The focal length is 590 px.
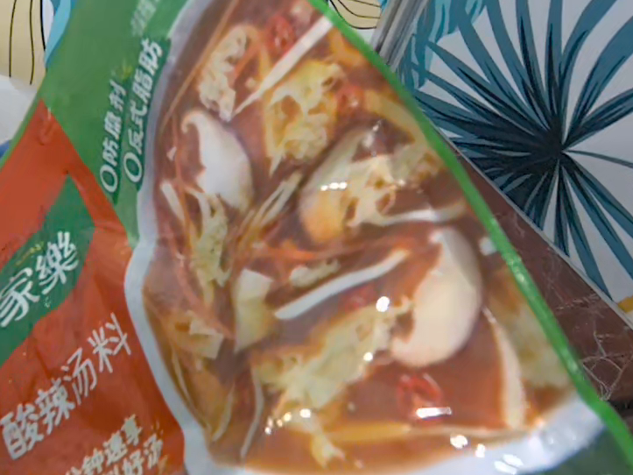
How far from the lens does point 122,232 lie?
0.129 metres

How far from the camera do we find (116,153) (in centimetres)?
13.2

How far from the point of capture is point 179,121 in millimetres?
121

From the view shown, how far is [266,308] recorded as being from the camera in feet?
0.344

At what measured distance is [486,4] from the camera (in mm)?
790

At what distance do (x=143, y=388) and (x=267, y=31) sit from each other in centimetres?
7.0

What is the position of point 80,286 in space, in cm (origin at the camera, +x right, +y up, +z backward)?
(-5.7, -1.1, -13.3)

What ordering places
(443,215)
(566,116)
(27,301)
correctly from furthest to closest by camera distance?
(566,116), (27,301), (443,215)

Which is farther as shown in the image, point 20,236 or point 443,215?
point 20,236

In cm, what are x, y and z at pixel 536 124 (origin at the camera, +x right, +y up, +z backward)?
(25.0, 12.6, -79.6)

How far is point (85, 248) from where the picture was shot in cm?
13.4

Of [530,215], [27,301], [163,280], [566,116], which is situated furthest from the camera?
[530,215]

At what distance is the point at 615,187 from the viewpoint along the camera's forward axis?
2.461 ft

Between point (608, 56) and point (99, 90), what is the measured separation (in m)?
0.682

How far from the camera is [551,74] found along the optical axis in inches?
30.00

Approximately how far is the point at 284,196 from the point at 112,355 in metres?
0.052

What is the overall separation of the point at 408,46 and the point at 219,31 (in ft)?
2.699

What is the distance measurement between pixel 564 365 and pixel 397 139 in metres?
0.039

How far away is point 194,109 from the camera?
0.392 ft

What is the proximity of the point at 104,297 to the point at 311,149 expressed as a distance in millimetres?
58

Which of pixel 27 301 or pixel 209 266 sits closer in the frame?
pixel 209 266

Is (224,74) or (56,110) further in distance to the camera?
(56,110)

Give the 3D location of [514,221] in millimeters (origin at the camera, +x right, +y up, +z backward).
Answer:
(216, 16, -756)
